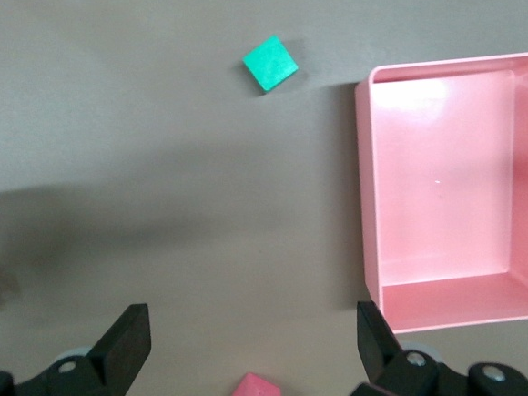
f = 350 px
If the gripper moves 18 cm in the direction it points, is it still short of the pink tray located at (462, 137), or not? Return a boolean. True
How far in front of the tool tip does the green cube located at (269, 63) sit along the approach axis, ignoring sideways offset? 27.6 cm
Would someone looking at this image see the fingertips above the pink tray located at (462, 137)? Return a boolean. False
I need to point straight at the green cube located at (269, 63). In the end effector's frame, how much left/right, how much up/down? Right 0.5 cm; up 16.7 cm
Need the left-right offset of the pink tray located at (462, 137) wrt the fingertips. Right 27.3 cm
